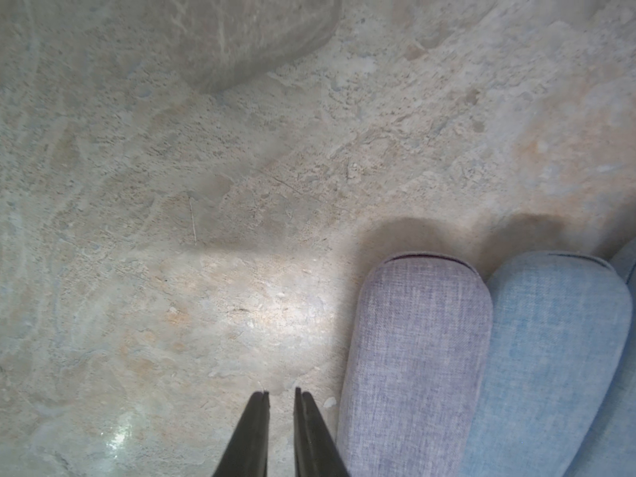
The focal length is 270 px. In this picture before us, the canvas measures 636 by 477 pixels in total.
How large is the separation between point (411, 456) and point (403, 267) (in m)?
0.095

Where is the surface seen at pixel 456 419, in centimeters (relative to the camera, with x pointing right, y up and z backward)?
(6.6, -8.3, -13.6)

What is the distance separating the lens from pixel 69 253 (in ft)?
0.417

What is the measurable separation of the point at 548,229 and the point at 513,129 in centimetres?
5.5

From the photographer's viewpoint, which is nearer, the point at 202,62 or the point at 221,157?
the point at 202,62

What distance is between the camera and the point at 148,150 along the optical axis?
123 mm

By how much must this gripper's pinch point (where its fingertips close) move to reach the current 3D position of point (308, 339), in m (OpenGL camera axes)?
(0.006, -0.002, -0.066)

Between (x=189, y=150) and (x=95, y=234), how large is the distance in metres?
0.067

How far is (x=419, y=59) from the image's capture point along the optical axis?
132 mm

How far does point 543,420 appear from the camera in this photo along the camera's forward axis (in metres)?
0.145

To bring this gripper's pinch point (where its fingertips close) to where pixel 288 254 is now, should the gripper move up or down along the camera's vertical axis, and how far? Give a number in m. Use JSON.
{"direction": "up", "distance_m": 0.046}

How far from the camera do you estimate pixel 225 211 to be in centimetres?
13.5

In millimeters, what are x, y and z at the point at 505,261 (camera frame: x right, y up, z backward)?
(93, -12, -149)

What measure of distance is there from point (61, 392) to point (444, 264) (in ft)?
0.767

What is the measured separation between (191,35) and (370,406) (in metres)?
0.168

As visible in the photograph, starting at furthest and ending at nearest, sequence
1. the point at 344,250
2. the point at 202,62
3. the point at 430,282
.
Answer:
the point at 344,250
the point at 430,282
the point at 202,62

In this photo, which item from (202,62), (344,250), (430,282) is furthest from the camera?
(344,250)

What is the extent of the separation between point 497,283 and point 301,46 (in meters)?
0.132

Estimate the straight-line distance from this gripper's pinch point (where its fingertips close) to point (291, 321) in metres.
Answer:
0.063

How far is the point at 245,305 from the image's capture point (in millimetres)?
148

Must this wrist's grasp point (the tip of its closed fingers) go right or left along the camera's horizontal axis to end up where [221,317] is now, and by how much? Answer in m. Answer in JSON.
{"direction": "left", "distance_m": 0.044}

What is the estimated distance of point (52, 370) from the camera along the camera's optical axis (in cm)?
14.0

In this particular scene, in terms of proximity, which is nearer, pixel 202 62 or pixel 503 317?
pixel 202 62

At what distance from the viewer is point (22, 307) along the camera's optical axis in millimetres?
129

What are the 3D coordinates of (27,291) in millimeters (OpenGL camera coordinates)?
(-164, -28, -128)

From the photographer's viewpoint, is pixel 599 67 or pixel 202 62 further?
pixel 599 67

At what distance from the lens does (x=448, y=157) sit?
0.472 ft
